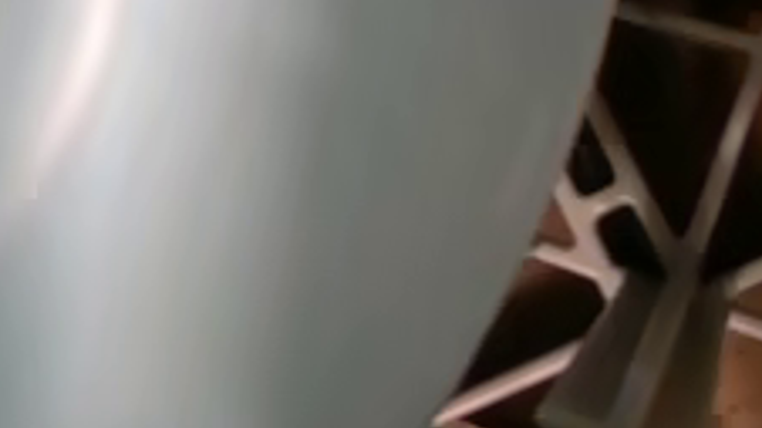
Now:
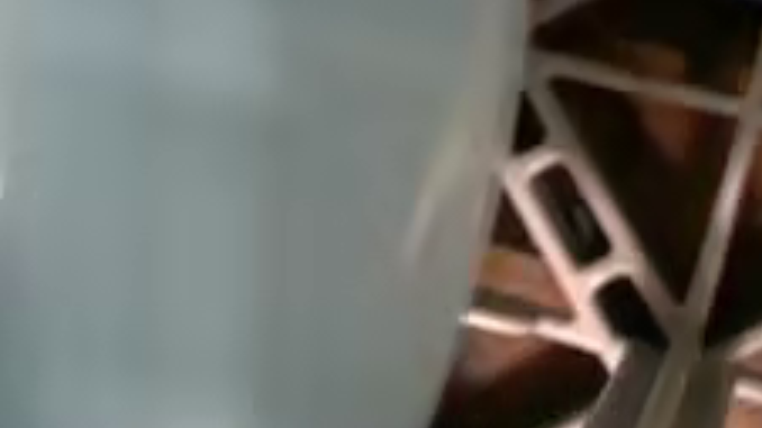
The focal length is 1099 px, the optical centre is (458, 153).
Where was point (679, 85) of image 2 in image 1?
[692, 21]
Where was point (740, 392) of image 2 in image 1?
[733, 326]
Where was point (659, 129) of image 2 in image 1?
[668, 65]
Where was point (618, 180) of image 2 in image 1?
[623, 113]
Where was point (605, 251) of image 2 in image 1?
[609, 181]
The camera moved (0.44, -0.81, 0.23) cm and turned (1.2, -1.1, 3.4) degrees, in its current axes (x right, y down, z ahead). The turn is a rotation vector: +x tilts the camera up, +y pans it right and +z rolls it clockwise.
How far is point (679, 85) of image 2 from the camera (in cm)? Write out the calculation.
In image 1: (692, 21)
Lens distortion: small
With the camera's turn undone = (692, 21) rotated by (-1.2, 1.1, -3.4) degrees = (706, 29)
Disparity in y = 29 - 85 = -56 px
Pixels from centre = 29 - 153 = -124 px
Depth = (focal length * move down - pixels from centre * move ahead) / disparity = (1099 * (-0.81) - (-124) * 0.23) / (-56) = (-890.19 - (-28.52)) / (-56) = -861.67 / (-56) = 15.4 cm
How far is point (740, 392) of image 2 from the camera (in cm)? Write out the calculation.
In image 1: (733, 326)
Lens distortion: small
With the camera's turn undone = (733, 326) rotated by (-1.2, 1.1, -3.4) degrees = (767, 333)
Disparity in y = 333 - 392 = -59 px
Pixels from centre = 333 - 153 = 180 px
Depth = (focal length * move down - pixels from centre * move ahead) / disparity = (1099 * (-0.81) - 180 * 0.23) / (-59) = (-890.19 - 41.4) / (-59) = -931.59 / (-59) = 15.8 cm
